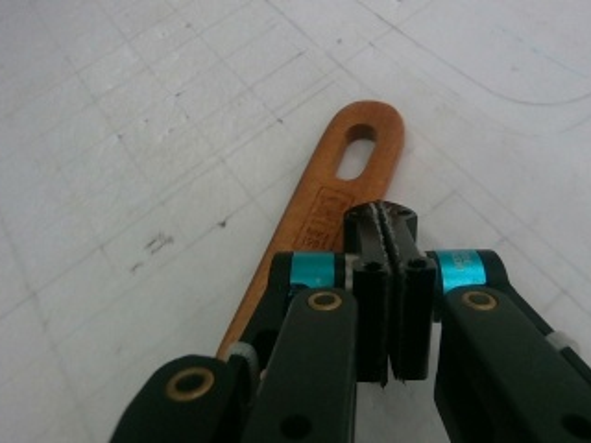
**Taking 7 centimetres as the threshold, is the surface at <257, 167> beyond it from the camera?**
Yep.

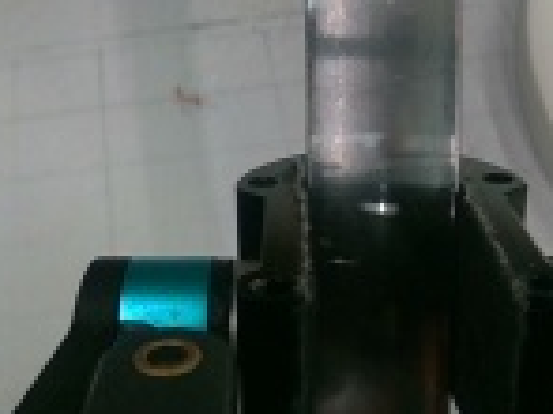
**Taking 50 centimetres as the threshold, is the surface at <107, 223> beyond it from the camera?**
Nope.

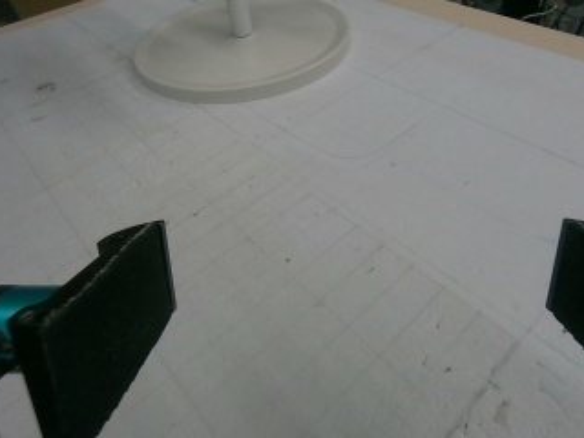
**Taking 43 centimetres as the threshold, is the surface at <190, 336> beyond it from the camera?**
Nope.

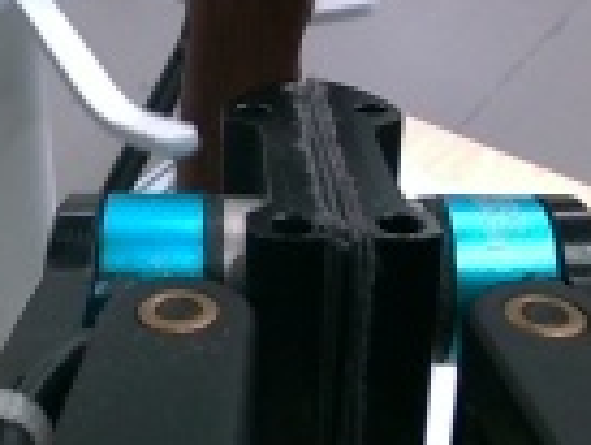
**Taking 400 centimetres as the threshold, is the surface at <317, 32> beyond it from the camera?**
Nope.

